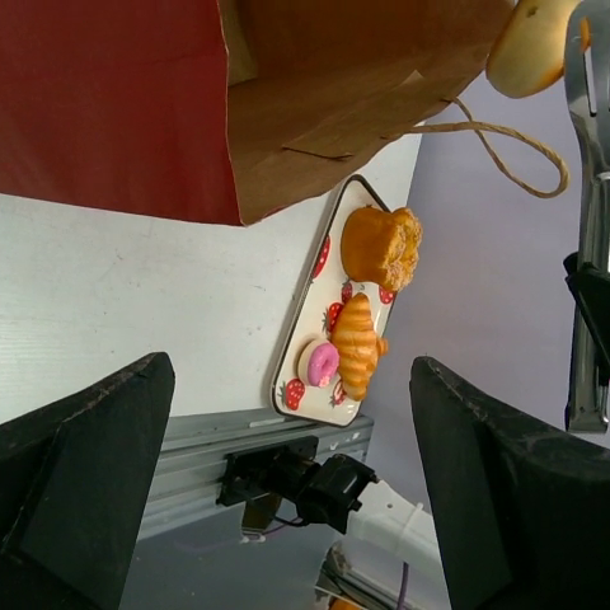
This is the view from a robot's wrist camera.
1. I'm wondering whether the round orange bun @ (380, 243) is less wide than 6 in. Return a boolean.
true
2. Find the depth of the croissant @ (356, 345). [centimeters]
The camera is 74.0 cm from the croissant @ (356, 345).
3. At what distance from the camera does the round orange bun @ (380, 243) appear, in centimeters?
Approximately 70.1 cm.
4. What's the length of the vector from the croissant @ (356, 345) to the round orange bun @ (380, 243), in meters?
That's roughly 0.153 m.
